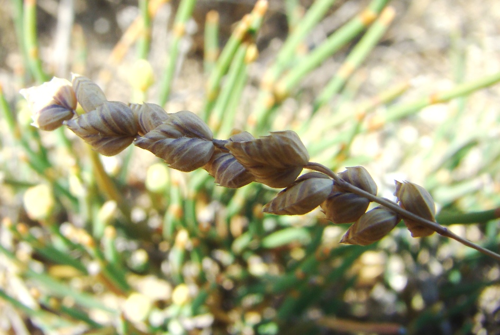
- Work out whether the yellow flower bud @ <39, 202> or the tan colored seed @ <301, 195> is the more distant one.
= yellow flower bud
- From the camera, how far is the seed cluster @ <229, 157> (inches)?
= 1.8
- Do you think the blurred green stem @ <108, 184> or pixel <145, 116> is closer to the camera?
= pixel <145, 116>
